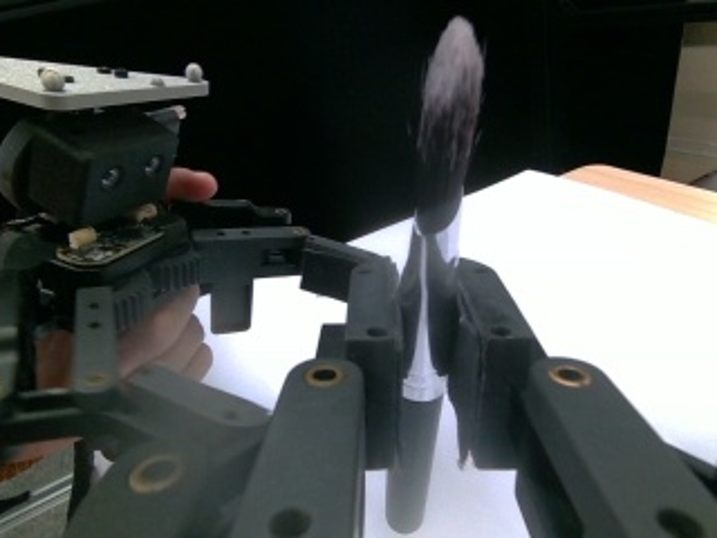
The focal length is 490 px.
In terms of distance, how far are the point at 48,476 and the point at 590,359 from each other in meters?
1.593

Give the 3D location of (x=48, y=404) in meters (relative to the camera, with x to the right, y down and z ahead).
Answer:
(-0.074, 0.032, 0.119)

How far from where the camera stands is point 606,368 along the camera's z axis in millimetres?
286

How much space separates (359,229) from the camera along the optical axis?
3.098ft

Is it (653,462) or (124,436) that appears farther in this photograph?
(124,436)

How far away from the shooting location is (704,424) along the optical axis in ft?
0.785

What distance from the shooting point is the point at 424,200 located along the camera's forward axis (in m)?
0.079

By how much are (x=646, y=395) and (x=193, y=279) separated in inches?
9.61

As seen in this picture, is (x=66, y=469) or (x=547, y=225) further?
(x=66, y=469)

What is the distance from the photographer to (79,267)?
0.158 metres

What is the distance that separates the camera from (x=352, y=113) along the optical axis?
868mm

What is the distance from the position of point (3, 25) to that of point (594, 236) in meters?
0.787

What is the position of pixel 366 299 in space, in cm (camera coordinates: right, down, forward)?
(0.2, 0.5, 8.8)

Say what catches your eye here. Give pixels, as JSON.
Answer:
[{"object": "makeup brush", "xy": [431, 279]}]

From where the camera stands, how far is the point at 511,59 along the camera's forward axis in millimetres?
995

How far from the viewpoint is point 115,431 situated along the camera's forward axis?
11.9 cm

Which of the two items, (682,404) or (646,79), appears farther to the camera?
(646,79)

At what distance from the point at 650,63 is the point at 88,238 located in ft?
4.139
